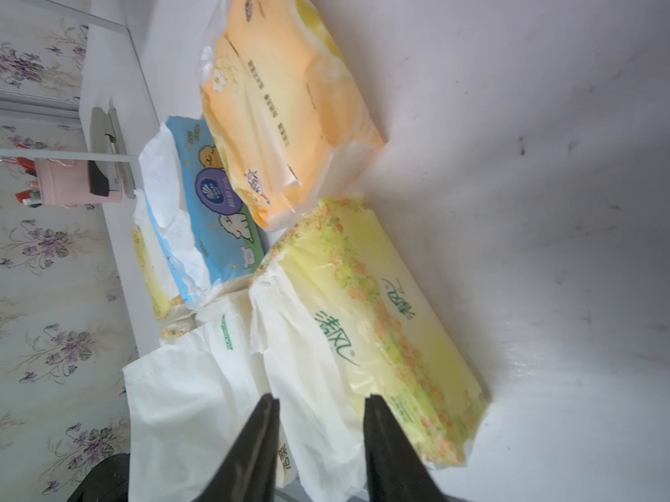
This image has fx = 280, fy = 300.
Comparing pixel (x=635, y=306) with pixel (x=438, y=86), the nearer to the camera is pixel (x=635, y=306).
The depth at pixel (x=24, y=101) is 61.4 cm.
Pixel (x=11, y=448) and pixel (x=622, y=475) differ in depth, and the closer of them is pixel (x=622, y=475).
